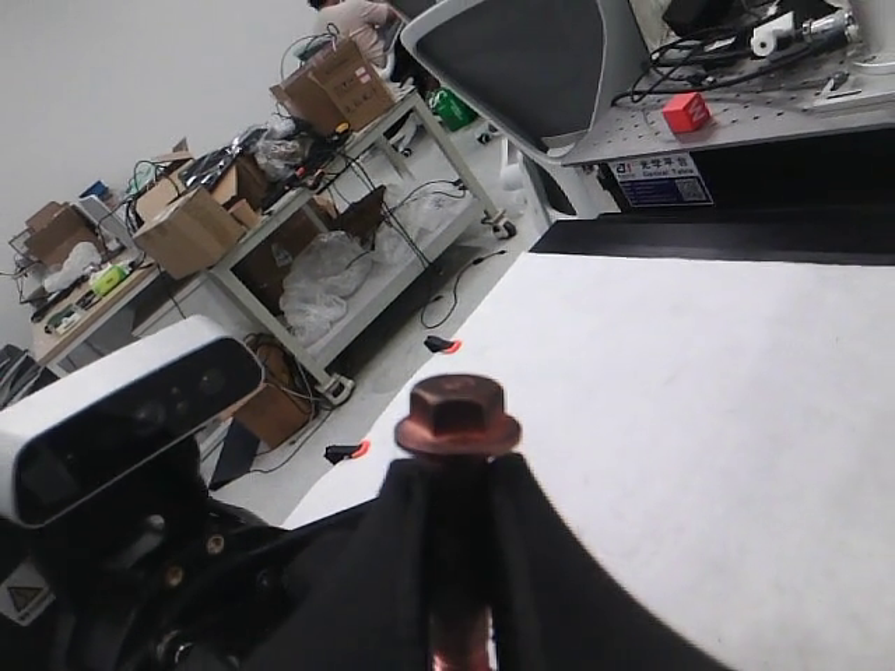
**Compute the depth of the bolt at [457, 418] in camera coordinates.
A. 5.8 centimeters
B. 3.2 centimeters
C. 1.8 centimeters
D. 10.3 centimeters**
D

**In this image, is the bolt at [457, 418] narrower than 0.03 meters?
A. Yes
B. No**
A

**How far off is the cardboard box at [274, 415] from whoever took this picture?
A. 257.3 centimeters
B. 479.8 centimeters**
A

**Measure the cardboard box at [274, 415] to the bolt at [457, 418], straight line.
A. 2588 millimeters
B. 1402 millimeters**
A

